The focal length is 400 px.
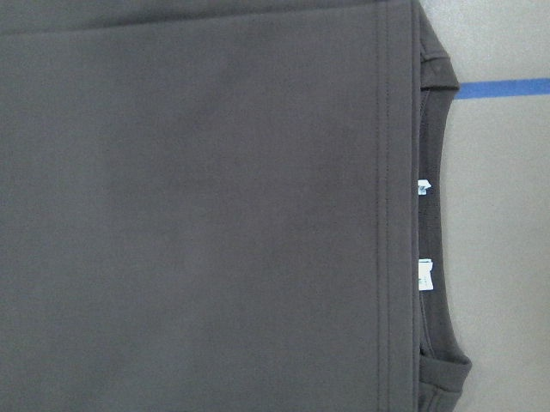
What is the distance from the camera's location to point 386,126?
0.247 m

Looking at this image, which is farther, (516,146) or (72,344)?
(72,344)

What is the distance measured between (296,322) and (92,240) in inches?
5.96

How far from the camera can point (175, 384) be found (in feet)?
0.881

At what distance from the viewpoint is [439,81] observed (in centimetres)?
24.2

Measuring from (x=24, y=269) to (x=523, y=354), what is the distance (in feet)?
1.106

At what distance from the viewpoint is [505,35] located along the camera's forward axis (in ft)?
0.790

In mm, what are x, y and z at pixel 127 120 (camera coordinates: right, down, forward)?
(-102, -58, 274)

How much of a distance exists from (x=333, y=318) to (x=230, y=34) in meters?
0.198

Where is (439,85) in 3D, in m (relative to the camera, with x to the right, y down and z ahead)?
(0.099, -0.073, 0.241)

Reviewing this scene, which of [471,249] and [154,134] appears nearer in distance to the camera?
[471,249]

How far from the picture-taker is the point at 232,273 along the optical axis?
26.3cm

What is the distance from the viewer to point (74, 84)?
0.916ft

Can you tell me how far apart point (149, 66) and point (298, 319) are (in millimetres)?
198

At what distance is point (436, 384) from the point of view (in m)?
0.244

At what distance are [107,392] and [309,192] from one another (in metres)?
0.197

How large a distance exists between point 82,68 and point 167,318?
184 millimetres

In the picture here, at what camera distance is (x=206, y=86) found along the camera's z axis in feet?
0.874

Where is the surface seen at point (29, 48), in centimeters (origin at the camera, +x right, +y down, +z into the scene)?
(-17.7, -11.2, 28.4)

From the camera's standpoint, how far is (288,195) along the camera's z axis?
10.18 inches

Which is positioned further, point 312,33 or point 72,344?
point 72,344
